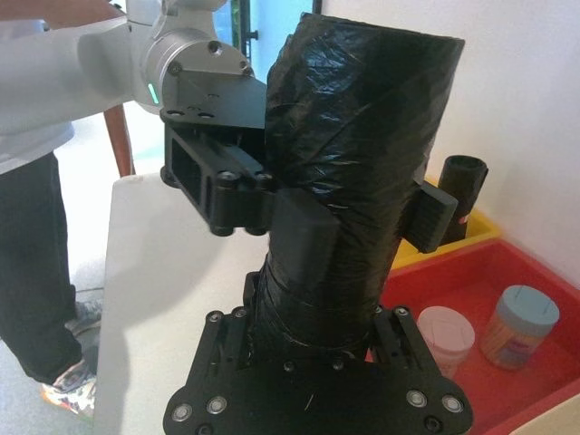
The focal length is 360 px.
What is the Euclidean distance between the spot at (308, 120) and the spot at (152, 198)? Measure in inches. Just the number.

23.1

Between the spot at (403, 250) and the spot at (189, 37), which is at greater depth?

spot at (403, 250)

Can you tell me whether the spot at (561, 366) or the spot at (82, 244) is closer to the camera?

spot at (561, 366)

